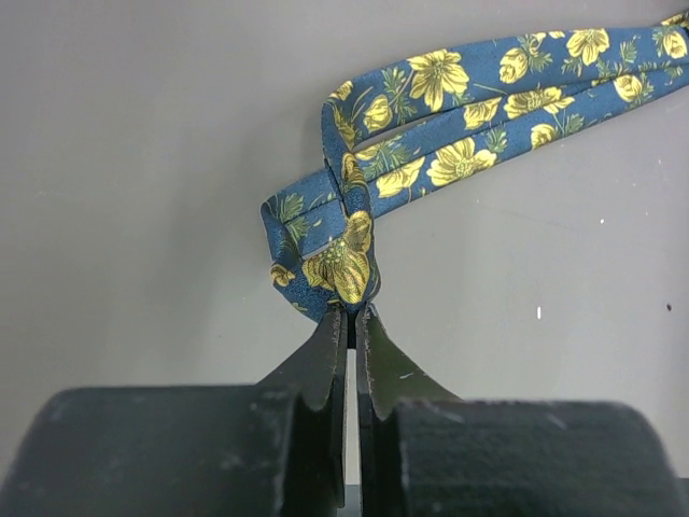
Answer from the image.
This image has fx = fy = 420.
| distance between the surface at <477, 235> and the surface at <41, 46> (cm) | 26.4 |
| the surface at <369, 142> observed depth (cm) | 25.4 |
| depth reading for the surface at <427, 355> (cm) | 27.0 |
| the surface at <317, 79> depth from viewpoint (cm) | 24.7 |
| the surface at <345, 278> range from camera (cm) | 13.1 |
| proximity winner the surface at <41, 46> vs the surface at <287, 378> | surface at <287, 378> |
